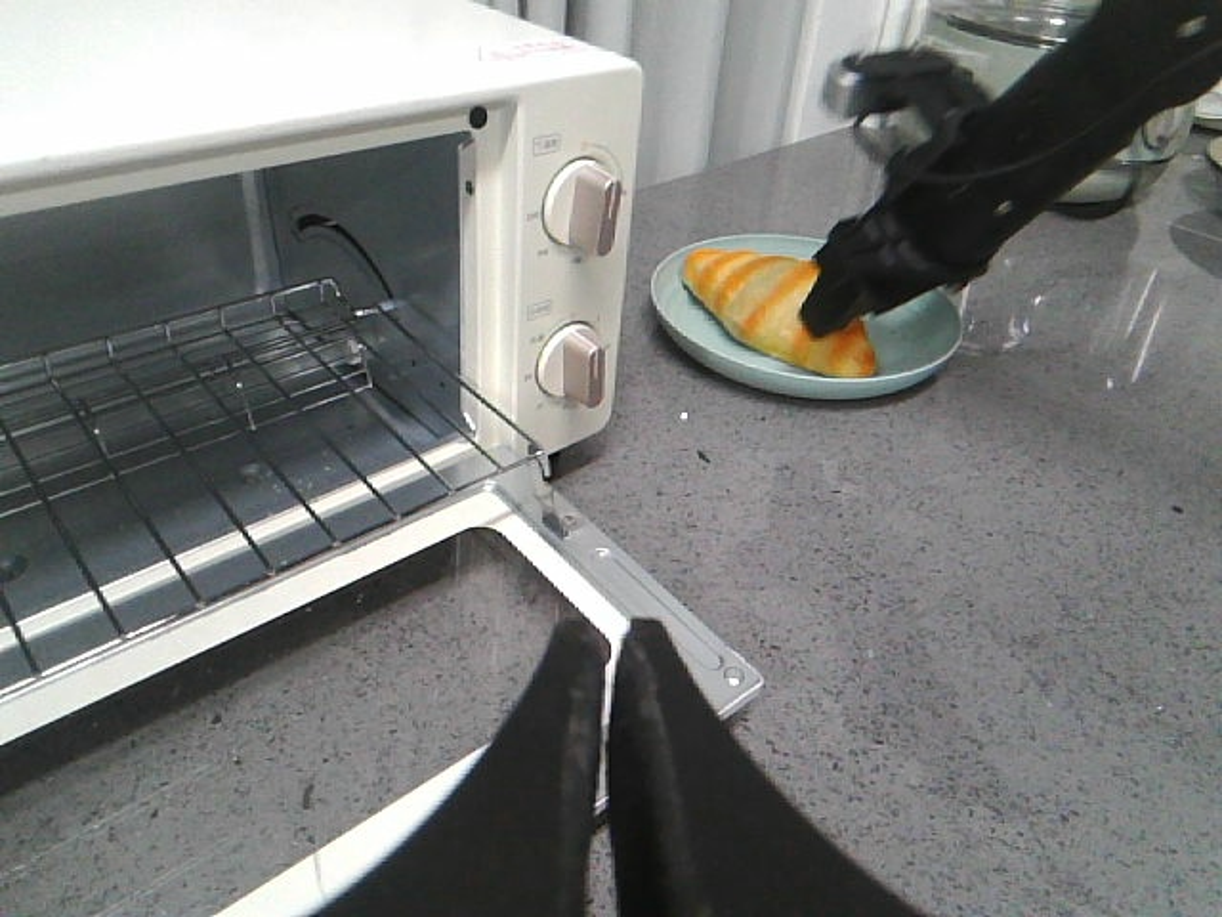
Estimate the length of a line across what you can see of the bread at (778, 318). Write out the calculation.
Actual size ≈ 6.5 cm
Edge pixels: (766, 352), (802, 258)
Size in pixels = √((802 − 766)² + (352 − 258)²) = 101 px
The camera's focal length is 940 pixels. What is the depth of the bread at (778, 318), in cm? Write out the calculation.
Distance = focal length × actual size / size in pixels = 940 × 6.5 / 101 = 60.5 cm
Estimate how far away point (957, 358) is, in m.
0.590
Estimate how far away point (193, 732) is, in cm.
34.4
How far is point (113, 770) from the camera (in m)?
0.329
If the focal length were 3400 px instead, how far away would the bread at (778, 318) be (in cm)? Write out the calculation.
Distance = focal length × actual size / size in pixels = 3400 × 6.5 / 101 = 218.8 cm
